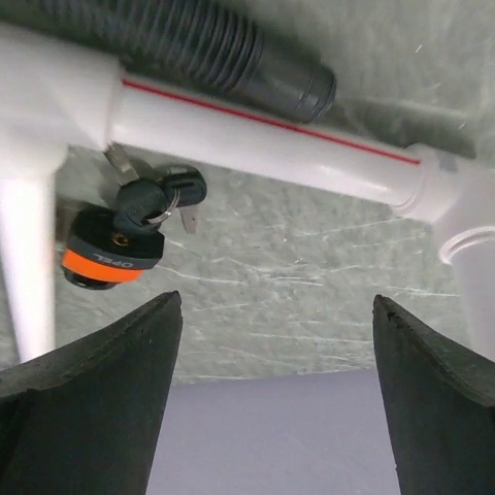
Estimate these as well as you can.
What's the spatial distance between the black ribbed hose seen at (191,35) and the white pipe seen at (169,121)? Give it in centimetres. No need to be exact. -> 3 cm
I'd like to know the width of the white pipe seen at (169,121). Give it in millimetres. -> 22 mm wide.
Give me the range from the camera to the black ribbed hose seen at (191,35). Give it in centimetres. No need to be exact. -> I'd estimate 14 cm.
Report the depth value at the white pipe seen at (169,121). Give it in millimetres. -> Looks like 156 mm.
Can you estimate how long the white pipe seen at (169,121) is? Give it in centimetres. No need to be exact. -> Roughly 12 cm at its longest.
